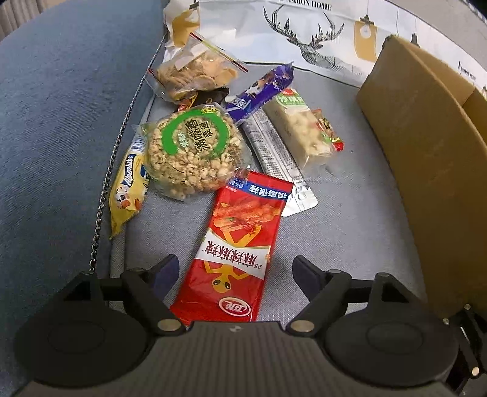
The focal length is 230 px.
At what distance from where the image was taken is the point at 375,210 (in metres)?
0.215

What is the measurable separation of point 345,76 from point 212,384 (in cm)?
43.7

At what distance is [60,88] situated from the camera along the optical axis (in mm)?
94

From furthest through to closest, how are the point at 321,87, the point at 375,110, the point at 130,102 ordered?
the point at 321,87
the point at 375,110
the point at 130,102

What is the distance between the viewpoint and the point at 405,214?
0.218m

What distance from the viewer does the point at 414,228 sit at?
0.670ft

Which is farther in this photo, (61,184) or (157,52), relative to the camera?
(157,52)

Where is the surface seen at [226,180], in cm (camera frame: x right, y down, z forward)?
(-1.4, -1.5, 18.2)

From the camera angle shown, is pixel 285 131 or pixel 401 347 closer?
pixel 401 347

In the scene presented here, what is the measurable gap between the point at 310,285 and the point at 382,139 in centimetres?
24.4

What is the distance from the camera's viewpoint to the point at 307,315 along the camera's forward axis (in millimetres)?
65

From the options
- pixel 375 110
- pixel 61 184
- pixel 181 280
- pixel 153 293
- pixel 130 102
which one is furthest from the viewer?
pixel 375 110

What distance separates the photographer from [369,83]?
268 mm

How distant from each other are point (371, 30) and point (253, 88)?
0.446m

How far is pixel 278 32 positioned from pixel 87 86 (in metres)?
0.417

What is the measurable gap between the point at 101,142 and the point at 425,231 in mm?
324

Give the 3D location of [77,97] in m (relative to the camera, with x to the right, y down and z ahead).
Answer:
(-0.110, -0.068, 0.110)

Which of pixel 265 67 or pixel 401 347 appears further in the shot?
pixel 265 67

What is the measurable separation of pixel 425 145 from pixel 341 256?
15.4 cm

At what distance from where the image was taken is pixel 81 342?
4.1 cm

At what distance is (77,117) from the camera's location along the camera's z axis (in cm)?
11.4

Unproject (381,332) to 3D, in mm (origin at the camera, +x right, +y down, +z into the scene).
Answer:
(41, 39, 49)

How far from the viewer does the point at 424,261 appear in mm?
183
